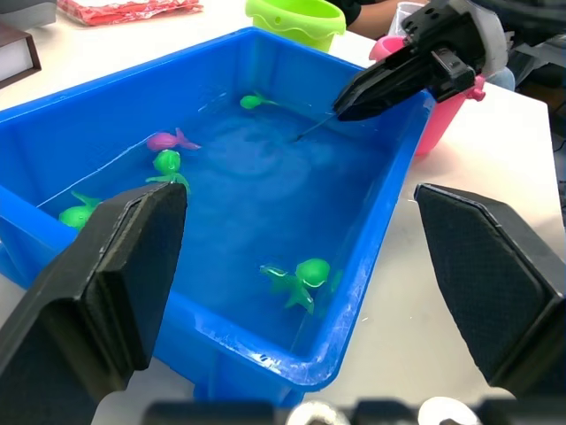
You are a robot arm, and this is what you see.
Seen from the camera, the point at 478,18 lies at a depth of 216 mm.
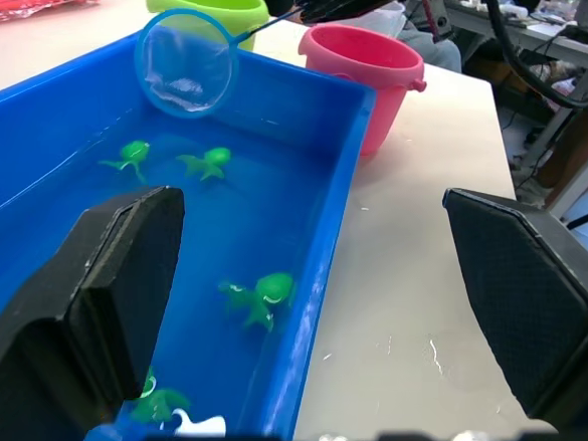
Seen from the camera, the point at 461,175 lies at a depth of 405 mm.
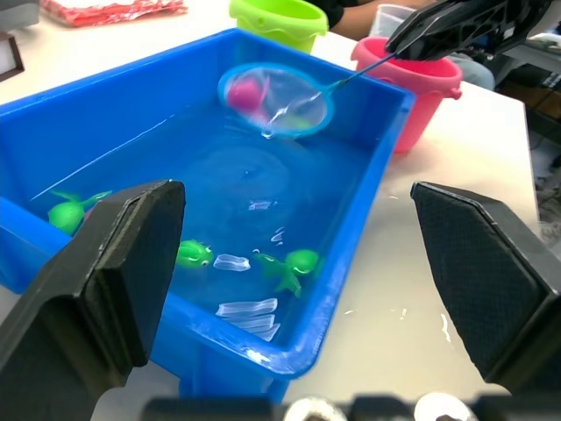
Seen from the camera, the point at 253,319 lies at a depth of 183 mm.
